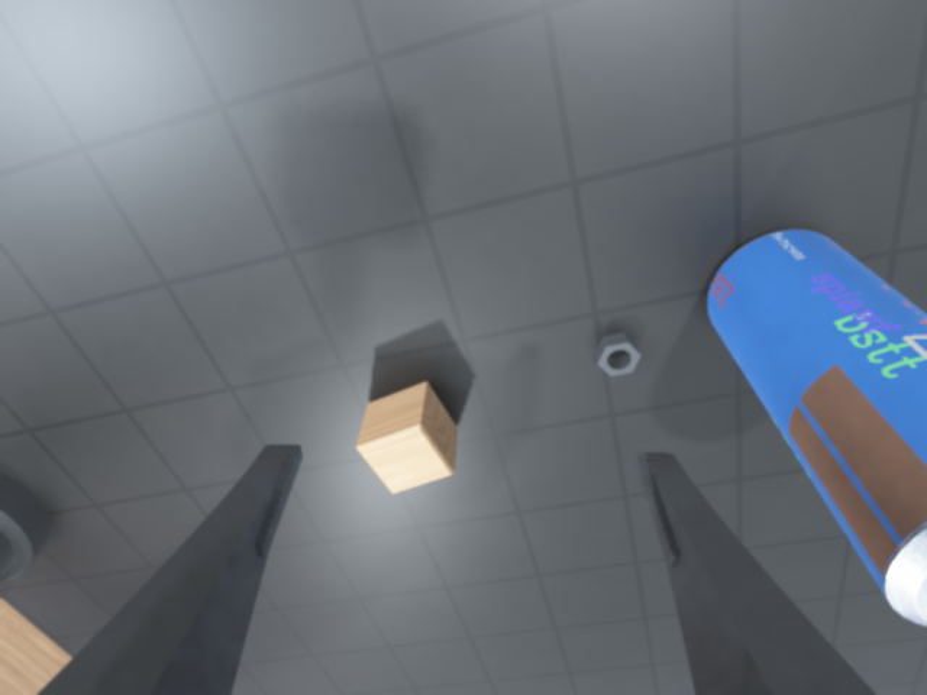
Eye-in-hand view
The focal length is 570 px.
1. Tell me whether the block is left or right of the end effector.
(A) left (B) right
A
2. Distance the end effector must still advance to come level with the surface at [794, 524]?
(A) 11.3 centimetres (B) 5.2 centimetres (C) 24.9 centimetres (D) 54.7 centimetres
A
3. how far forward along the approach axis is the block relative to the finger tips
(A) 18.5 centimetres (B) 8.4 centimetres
B
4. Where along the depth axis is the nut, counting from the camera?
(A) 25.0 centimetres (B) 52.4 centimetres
A
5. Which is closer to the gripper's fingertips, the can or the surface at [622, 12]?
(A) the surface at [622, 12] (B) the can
B
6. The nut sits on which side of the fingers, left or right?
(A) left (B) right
B
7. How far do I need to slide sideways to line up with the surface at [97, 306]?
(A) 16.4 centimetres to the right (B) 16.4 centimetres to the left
B
